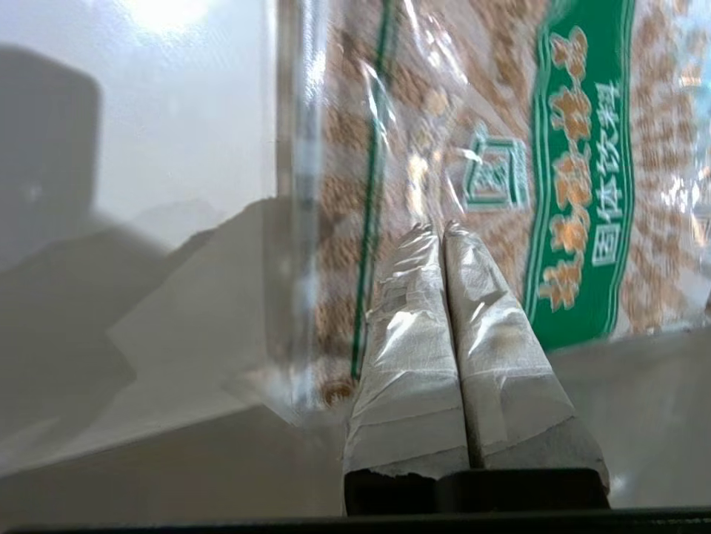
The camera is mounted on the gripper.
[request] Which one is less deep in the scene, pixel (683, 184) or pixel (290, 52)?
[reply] Pixel (290, 52).
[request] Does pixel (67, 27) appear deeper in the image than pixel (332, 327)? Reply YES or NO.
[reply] NO.
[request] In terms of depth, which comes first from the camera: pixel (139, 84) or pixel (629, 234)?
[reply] Pixel (139, 84).
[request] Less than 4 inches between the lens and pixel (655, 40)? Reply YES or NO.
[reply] NO.
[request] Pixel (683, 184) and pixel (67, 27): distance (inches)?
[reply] 11.2 inches.
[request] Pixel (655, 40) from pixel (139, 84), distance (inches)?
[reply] 8.9 inches.
